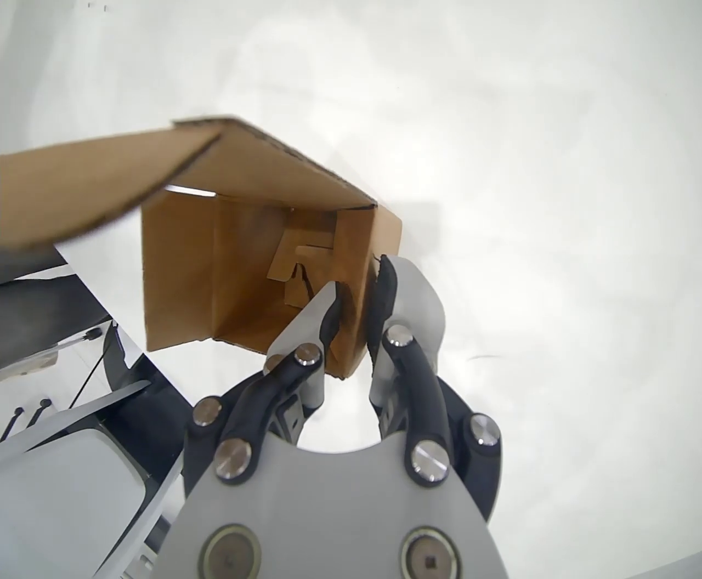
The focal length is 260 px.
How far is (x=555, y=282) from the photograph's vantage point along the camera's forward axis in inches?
6.76

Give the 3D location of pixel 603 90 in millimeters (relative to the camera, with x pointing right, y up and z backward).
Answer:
(155, 112, -134)

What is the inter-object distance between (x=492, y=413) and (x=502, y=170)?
19.1cm

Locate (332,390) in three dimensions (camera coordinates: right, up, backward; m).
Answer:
(-0.007, -0.104, -0.251)

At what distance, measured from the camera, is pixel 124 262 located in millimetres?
275

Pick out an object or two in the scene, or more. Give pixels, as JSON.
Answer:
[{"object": "carton", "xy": [181, 265]}]

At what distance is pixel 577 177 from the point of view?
0.15m

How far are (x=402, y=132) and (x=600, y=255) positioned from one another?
15.4cm

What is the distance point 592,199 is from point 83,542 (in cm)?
59.5

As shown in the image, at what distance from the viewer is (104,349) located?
72.3cm

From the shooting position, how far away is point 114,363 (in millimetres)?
703

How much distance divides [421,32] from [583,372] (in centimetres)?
26.0

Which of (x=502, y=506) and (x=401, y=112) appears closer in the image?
(x=401, y=112)

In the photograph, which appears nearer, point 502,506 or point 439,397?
point 439,397

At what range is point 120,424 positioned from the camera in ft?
1.94

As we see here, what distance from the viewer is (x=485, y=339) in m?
0.20

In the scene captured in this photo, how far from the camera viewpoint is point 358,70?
0.17m

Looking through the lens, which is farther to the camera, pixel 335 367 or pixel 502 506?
pixel 502 506
